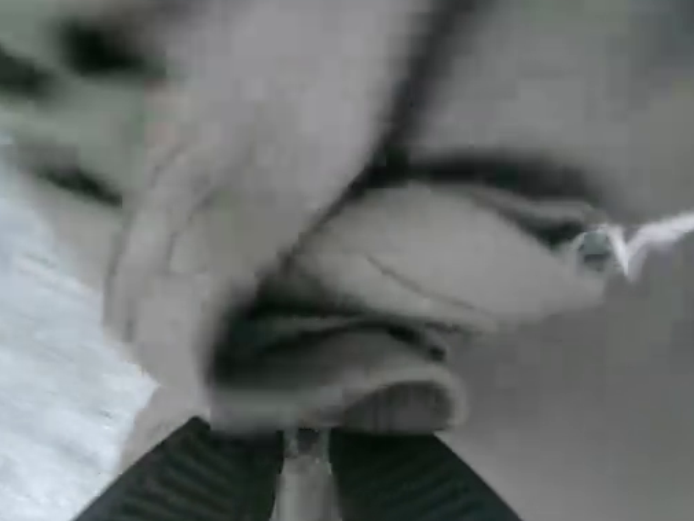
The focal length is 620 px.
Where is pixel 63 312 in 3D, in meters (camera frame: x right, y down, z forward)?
(-0.067, 0.012, 0.147)

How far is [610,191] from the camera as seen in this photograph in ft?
0.372

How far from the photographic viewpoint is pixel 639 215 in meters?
0.115

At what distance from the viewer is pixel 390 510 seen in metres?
0.089

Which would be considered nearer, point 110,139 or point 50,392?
point 110,139

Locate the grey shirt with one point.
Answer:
(356, 248)

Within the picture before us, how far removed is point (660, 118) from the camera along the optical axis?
0.107 metres

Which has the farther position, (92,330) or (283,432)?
(92,330)

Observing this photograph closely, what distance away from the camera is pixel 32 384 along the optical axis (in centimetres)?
16.1

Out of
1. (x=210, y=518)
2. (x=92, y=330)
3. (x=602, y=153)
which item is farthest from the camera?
(x=92, y=330)

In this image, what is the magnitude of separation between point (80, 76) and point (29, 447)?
114 mm

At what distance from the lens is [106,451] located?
0.173m

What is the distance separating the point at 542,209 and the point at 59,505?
166 mm

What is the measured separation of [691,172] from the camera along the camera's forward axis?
110 mm

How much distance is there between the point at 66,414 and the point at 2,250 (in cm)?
5.1

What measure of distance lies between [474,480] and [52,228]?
0.316ft

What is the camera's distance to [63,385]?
0.525 ft

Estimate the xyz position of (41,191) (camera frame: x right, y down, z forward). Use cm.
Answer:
(-6.0, -1.4, 12.4)
